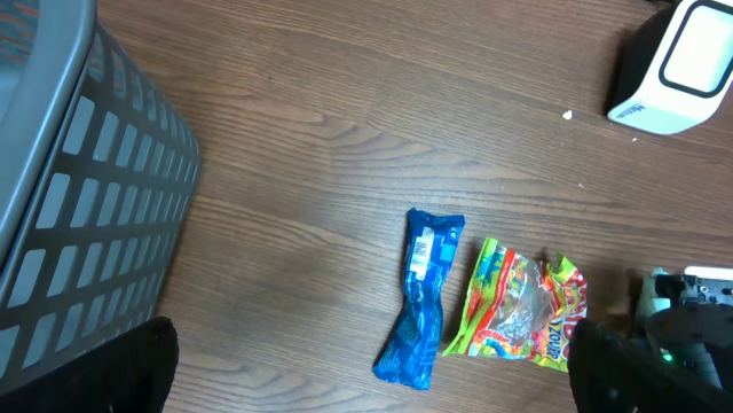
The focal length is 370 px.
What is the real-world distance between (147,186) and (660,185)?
544 millimetres

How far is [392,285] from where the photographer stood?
41.3 cm

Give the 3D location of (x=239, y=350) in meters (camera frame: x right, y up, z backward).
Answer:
(-0.137, -0.153, -0.397)

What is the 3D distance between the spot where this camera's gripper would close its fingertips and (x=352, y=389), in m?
0.351

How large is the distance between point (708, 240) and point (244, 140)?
22.10 inches

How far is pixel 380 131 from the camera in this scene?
1.379ft

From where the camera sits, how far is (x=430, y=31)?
1.413 ft

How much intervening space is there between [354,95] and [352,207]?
0.126m

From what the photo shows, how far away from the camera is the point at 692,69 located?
0.378 m

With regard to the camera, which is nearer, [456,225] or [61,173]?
[61,173]

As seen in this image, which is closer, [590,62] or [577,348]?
[577,348]

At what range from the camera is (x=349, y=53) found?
1.384 feet

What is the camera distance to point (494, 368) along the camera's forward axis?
418mm

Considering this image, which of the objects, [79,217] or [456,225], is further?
[456,225]

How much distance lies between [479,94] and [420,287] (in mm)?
231

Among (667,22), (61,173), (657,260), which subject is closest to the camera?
(61,173)

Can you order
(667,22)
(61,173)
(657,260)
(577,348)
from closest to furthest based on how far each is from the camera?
(577,348) → (61,173) → (667,22) → (657,260)

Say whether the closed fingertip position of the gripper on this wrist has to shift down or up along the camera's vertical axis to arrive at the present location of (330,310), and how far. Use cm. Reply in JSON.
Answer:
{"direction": "down", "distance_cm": 7.8}

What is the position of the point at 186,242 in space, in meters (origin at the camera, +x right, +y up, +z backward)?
(-0.195, -0.037, -0.397)

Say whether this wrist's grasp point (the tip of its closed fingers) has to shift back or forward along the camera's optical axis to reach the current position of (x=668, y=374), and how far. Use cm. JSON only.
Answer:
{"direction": "back", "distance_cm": 3.2}

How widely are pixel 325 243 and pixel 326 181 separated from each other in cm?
6.8

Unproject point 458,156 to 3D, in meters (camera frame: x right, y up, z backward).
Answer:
(0.104, 0.058, -0.426)

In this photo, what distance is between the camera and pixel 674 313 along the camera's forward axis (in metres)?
0.265

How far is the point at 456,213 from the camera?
42.3 cm

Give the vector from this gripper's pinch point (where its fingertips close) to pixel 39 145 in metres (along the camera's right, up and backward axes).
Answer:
(-0.131, 0.059, -0.052)

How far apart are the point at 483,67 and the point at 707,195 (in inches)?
12.46

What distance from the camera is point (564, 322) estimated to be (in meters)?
0.391
